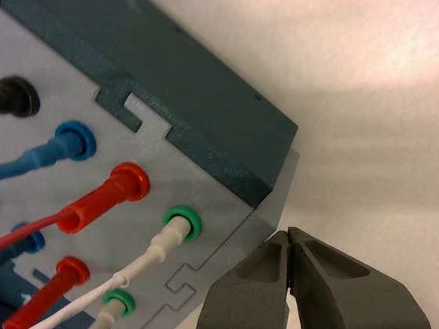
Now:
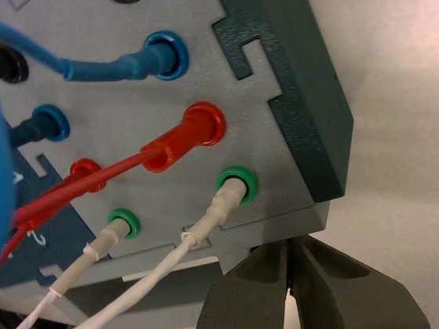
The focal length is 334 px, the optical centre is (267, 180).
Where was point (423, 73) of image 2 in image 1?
[312, 177]
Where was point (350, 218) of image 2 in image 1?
hidden
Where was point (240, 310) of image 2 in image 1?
on the gripper
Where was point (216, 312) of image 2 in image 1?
on the gripper
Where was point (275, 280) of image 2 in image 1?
on the gripper
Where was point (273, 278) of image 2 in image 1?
on the gripper
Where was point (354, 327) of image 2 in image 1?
on the gripper
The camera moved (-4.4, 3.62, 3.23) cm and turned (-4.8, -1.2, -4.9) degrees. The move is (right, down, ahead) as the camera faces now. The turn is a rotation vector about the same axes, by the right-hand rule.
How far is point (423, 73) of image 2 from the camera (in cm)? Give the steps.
Match in image 1: (312, 177)
Lens distortion: small
With the camera's turn undone = (312, 177) rotated by (4.8, 1.2, 4.9) degrees = (321, 153)
Disparity in x = 321 - 423 = -102 px
Pixels from centre = 321 - 267 = 54 px
Depth = (focal length * move right - pixels from centre * move ahead) / disparity = (334 * (-4.4) - 54 * 3.23) / (-102) = (-1469.6 - 174.42) / (-102) = -1644.02 / (-102) = 16.1 cm
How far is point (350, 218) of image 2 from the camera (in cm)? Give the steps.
Match in image 1: hidden, so can't triangulate
Estimated depth ~ 20.6 cm
